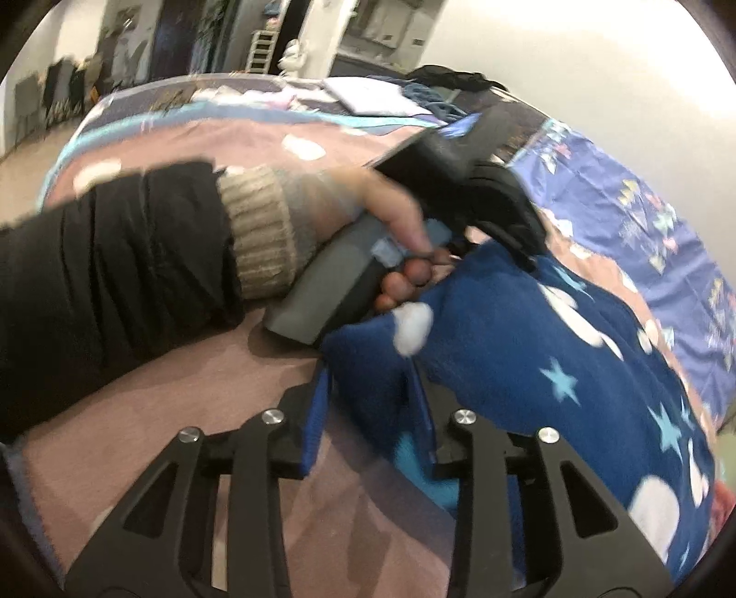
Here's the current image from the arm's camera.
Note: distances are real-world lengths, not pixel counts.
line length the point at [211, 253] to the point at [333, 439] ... 10 cm
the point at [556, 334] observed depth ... 13 cm
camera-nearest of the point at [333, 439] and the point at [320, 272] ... the point at [333, 439]
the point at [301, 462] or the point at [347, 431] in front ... the point at [301, 462]
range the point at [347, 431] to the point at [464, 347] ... 7 cm
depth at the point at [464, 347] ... 12 cm
